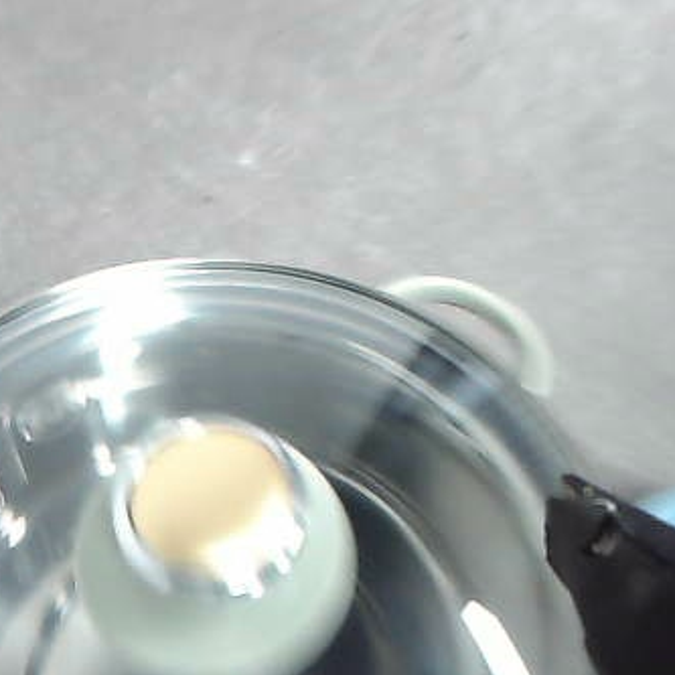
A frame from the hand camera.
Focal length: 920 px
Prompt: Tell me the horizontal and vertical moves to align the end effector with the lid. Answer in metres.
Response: 0.056 to the right, then 0.166 down

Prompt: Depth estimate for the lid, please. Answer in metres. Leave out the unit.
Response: 0.345

